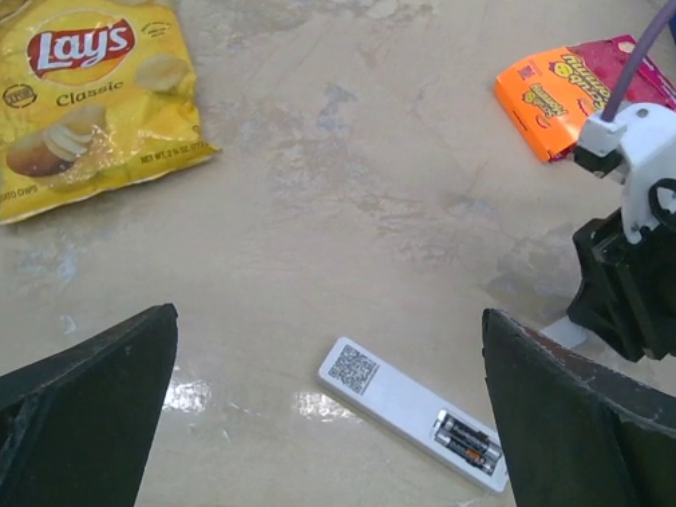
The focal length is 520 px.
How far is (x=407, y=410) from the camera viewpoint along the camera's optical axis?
36.2 cm

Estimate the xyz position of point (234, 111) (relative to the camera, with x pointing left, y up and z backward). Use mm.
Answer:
(93, 129, -472)

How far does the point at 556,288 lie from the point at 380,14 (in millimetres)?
340

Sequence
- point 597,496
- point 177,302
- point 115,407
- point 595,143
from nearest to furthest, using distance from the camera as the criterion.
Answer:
point 597,496, point 115,407, point 595,143, point 177,302

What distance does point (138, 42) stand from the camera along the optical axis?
0.448 metres

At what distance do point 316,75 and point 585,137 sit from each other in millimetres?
288

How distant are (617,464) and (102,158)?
1.318 feet

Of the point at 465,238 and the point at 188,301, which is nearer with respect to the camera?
the point at 188,301

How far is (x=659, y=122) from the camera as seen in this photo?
287 millimetres

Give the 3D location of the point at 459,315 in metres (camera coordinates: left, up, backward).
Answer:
(-0.098, -0.049, -0.419)

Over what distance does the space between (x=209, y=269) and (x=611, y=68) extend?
0.438 meters

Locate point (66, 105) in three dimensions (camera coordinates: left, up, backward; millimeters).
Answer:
(216, 119, -416)

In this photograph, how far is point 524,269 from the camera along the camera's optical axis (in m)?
0.445

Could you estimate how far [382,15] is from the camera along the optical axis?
0.552 meters

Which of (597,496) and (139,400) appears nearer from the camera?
(597,496)

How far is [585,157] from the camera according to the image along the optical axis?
297 mm

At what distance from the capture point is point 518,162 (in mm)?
493

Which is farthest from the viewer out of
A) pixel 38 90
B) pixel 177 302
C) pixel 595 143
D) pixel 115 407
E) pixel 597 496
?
pixel 38 90

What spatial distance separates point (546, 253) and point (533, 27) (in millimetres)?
289

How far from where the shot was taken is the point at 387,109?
49.8 centimetres

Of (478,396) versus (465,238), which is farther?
(465,238)

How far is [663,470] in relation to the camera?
0.205 ft

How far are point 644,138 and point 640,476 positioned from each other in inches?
10.64
